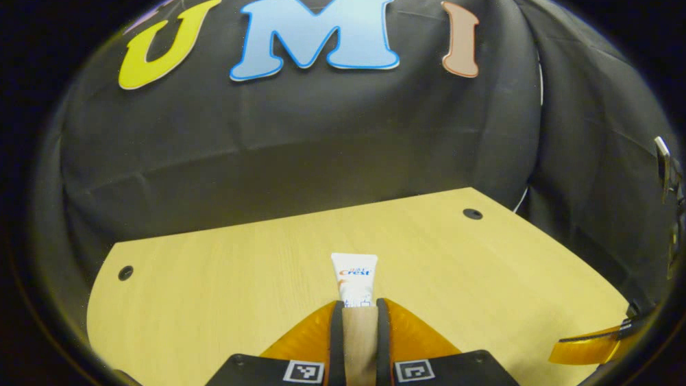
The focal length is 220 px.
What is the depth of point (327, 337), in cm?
9.6
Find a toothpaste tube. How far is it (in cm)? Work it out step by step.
Position in the image: (354, 277)
Edges: (337, 280), (374, 281)
Size in pixels = √((374 − 337)² + (281 − 280)²) = 37 px
Actual size ≈ 2.8 cm
Depth = focal length × actual size ÷ size in pixels = 220 × 2.8 ÷ 37 = 16.6 cm
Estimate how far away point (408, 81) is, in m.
0.47
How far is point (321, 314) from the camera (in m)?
0.12
